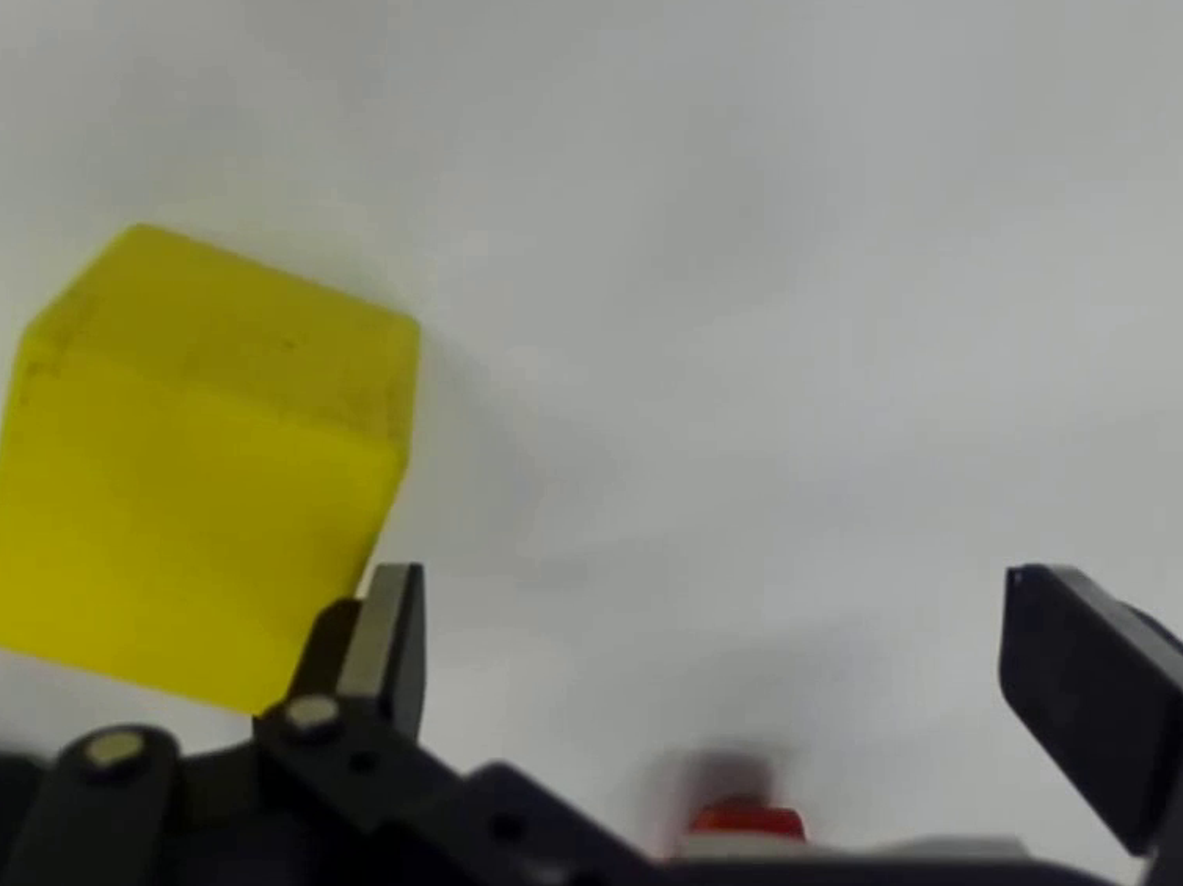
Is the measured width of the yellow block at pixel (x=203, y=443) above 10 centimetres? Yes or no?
no
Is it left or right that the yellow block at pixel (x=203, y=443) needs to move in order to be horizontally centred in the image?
right
